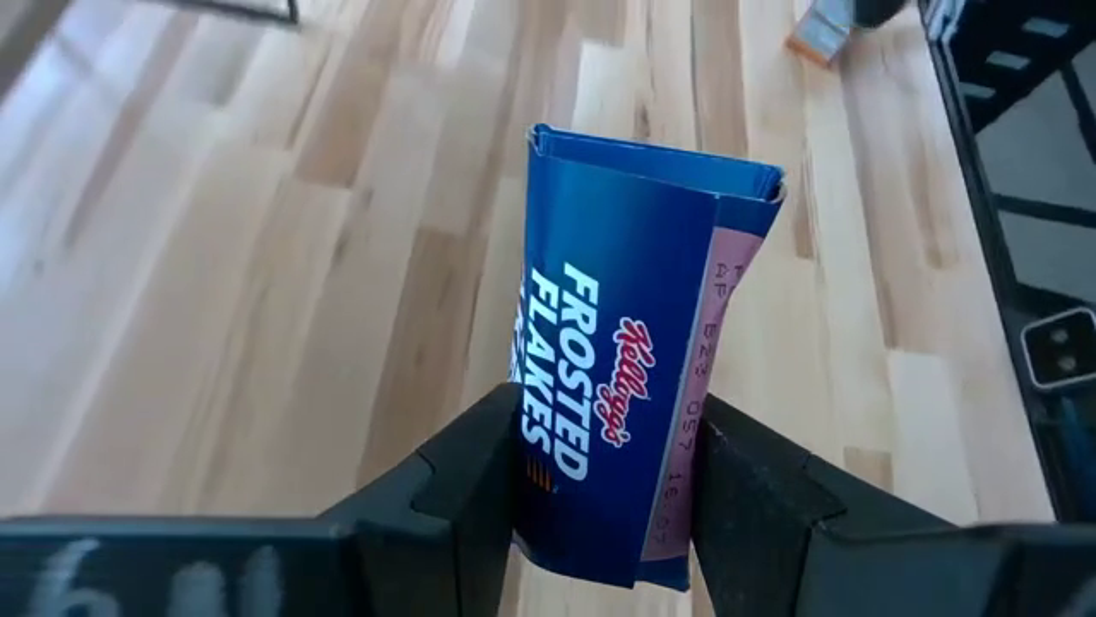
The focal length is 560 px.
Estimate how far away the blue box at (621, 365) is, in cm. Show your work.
Real size ≈ 6.9 cm
Edges: (584, 580), (659, 148)
Apparent size = √((659 - 584)² + (580 - 148)²) = 438 px
Distance from the camera = focal length × real size / apparent size = 560 × 6.9 / 438 = 8.8 cm
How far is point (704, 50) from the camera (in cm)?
45.2
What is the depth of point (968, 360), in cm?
36.9
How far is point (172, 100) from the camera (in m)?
0.351
